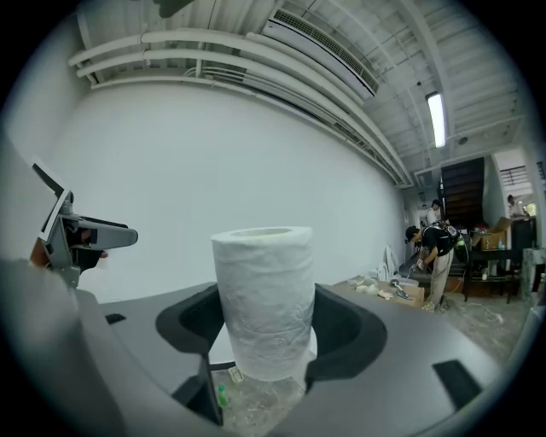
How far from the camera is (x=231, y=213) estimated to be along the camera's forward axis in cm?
83.3

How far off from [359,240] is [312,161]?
115.5cm

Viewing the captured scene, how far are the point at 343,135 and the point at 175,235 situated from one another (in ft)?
7.08

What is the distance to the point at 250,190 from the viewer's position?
907mm

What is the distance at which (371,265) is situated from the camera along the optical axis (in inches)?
63.39

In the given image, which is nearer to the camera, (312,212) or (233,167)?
(233,167)

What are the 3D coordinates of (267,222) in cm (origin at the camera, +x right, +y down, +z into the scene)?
(-4.0, 2.8, 94.0)

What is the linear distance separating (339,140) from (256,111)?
121.4 centimetres

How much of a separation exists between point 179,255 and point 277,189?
32.64 inches

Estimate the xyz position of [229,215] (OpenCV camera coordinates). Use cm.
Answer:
(-29.0, -2.0, 82.5)

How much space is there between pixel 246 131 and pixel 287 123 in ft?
1.59

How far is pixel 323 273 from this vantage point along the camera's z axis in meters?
1.14

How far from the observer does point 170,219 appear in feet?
2.18

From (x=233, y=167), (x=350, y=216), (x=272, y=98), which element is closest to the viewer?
(x=233, y=167)

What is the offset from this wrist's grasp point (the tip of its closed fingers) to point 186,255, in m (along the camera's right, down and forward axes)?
(-0.522, 0.174, 0.578)

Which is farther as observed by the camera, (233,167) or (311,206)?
(311,206)

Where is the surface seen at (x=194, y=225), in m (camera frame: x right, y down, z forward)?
(-0.483, 0.045, 0.726)

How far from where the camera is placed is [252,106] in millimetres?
980

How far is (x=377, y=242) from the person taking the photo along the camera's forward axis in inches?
68.81

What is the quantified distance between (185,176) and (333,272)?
153.3 centimetres

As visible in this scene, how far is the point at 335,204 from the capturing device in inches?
51.52

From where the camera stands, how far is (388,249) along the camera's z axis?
5.989 ft

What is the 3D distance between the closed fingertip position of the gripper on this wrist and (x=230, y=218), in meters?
0.77

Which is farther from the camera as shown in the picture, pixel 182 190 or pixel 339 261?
pixel 339 261

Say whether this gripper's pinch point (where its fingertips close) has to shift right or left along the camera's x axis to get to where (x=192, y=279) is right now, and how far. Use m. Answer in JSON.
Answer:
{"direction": "left", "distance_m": 0.494}

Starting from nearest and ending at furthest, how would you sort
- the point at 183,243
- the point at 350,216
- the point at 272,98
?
the point at 183,243
the point at 272,98
the point at 350,216

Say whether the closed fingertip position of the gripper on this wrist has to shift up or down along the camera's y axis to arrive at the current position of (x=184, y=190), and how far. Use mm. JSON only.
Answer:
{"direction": "up", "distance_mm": 230}
